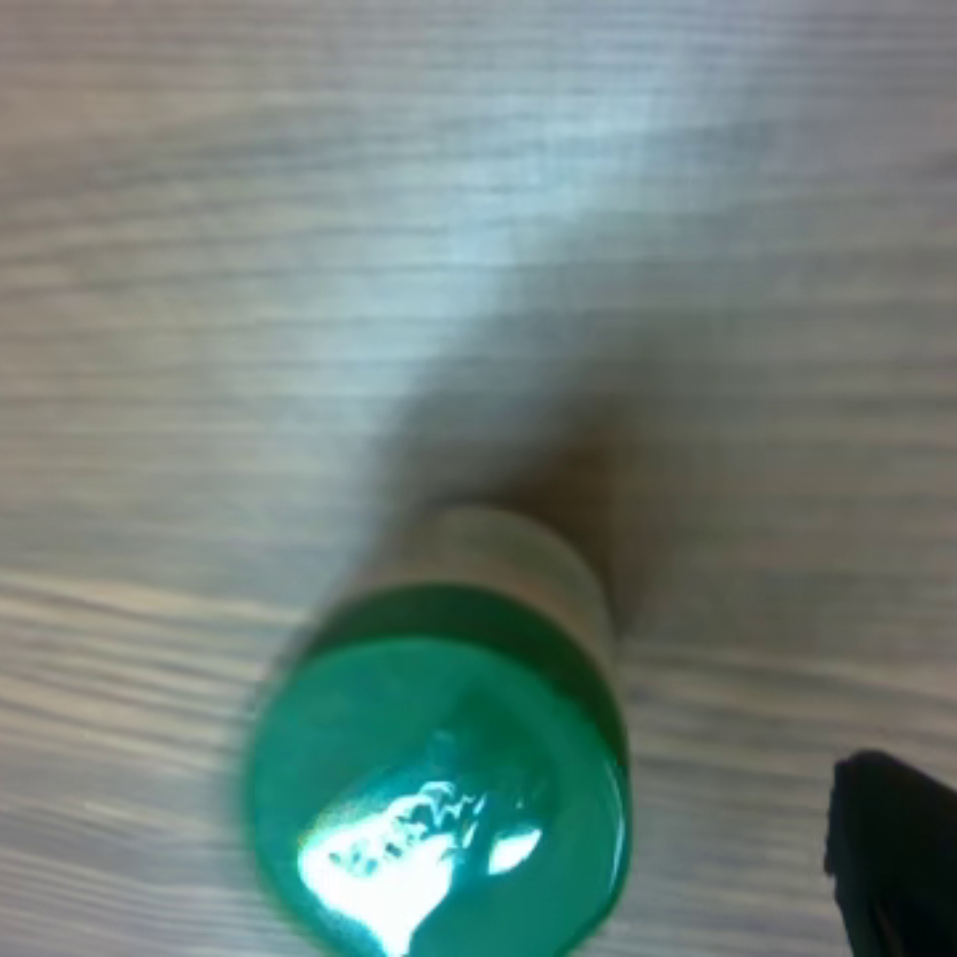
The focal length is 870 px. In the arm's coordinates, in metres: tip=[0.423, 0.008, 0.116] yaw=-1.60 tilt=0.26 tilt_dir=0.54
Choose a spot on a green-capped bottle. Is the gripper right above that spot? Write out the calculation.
Green-capped bottle: at (434, 782)
Going straight down, the gripper lands at: (444, 684)
Gap right in the image ≈ -0.002 m
Gap up in the image ≈ -0.013 m
Image right, in the arm's axes = (cos(yaw), sin(yaw)) = (cos(-1.60), sin(-1.60)) = (-0.029, -1.000)
Image up, in the arm's axes = (-sin(yaw), cos(yaw)) = (1.000, -0.029)
Move = gap right × image right + gap up × image up = -0.002 × (-0.029, -1.000) + (-0.013) × (1.000, -0.029) = (-0.013, 0.002) m
New position = tip + move = (0.423, 0.008) + (-0.013, 0.002) = (0.410, 0.010) m
Distance to move = √((-0.013)² + 0.002²) = 0.013 m
Lined up (within 0.02 m)? 0.013 < 0.02, so yes
